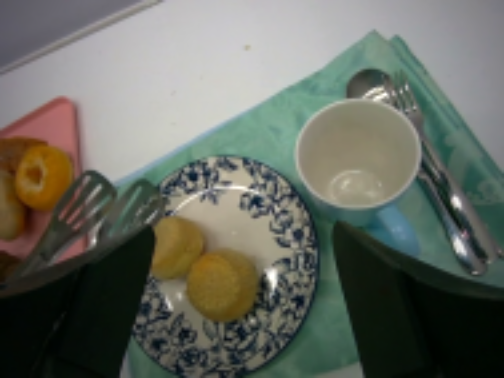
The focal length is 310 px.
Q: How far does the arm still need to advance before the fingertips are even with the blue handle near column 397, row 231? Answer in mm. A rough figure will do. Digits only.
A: 25
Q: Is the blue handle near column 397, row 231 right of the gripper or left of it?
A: right
